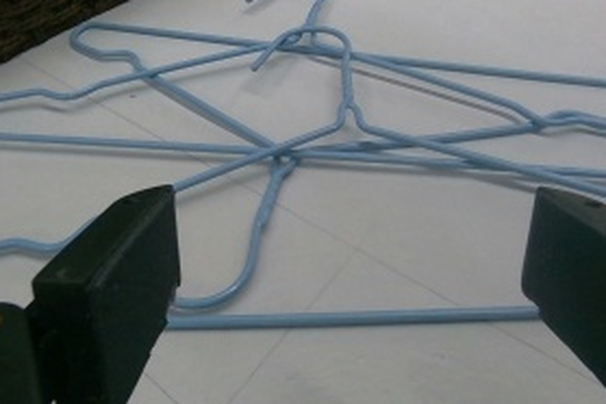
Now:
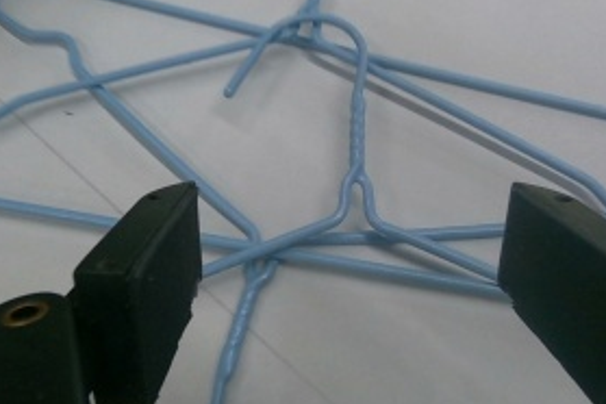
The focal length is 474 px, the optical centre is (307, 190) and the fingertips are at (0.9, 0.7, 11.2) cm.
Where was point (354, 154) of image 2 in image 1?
[345, 92]
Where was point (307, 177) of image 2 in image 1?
[312, 118]
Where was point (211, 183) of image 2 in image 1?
[241, 125]
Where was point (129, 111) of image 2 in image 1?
[178, 91]
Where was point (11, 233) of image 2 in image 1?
[88, 163]
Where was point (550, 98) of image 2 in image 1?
[481, 67]
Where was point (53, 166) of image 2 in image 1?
[121, 124]
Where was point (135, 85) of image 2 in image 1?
[182, 78]
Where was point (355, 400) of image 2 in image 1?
[360, 237]
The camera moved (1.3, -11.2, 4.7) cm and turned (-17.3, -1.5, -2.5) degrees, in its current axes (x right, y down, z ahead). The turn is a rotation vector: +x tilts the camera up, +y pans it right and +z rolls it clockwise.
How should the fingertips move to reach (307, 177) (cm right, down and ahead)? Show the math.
Match in image 1: (312, 118)
Lens distortion: small
Without the rotation = (312, 118) rotated by (17.3, 1.5, 2.5) degrees = (332, -40)
Disparity in y = -40 - 177 = -217 px
Pixels from centre = -40 - 190 = -230 px
Depth = (focal length × move down - pixels from centre × move ahead) / disparity = (474 × (-11.2) - (-230) × 4.7) / (-217) = (-5308.8 - (-1081)) / (-217) = -4227.8 / (-217) = 19.5 cm
Right of the camera = (x - centre x) × depth / focal length = (307 - 307) × 19.5 / 474 = 0.0 cm
Down from the camera = (y - centre y) × depth / focal length = (177 - 190) × 19.5 / 474 = -0.5 cm
From the fingertips = (right, down, depth) - fingertips = (0.0, -0.5, 19.5) - (0.9, 0.7, 11.2) = (-0.9, -1.2, 8.3) cm
Between the fingers? no
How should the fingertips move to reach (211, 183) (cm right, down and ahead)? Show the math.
Match in image 1: (241, 125)
Lens distortion: small
Without the rotation = (241, 125) rotated by (17.3, 1.5, 2.5) degrees = (255, -35)
Disparity in y = -35 - 183 = -218 px
Pixels from centre = -35 - 190 = -225 px
Depth = (focal length × move down - pixels from centre × move ahead) / disparity = (474 × (-11.2) - (-225) × 4.7) / (-218) = (-5308.8 - (-1057.5)) / (-218) = -4251.3 / (-218) = 19.5 cm
Right of the camera = (x - centre x) × depth / focal length = (211 - 307) × 19.5 / 474 = -3.9 cm
Down from the camera = (y - centre y) × depth / focal length = (183 - 190) × 19.5 / 474 = -0.3 cm
From the fingertips = (right, down, depth) - fingertips = (-3.9, -0.3, 19.5) - (0.9, 0.7, 11.2) = (-4.8, -1.0, 8.3) cm
Between the fingers? no
